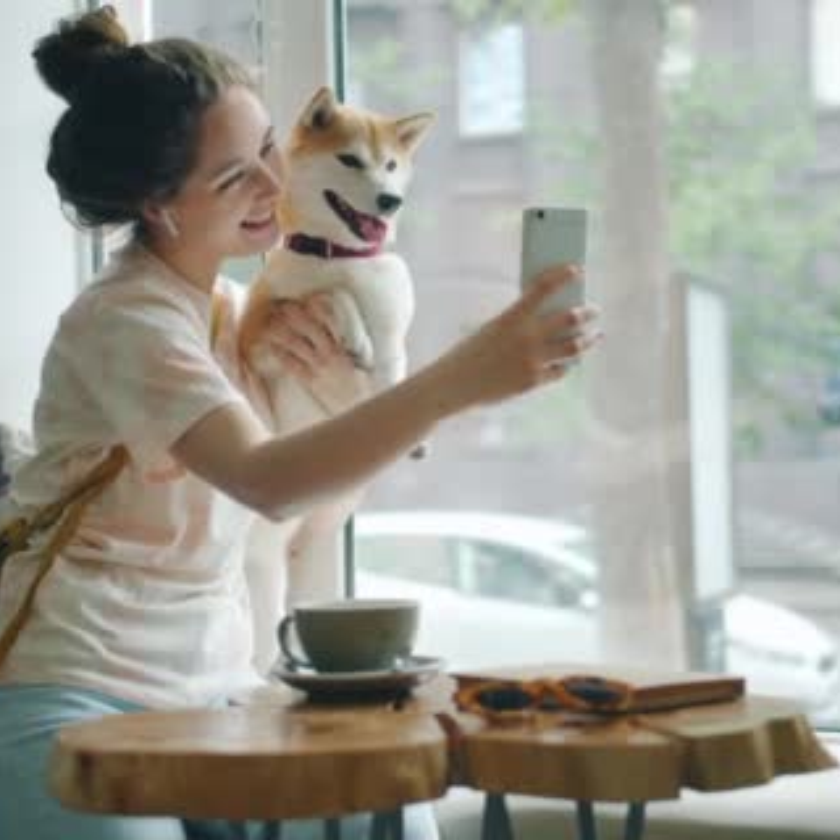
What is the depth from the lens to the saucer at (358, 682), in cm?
140.1
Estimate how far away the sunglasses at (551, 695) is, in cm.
131.9
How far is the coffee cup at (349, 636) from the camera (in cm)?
142.7
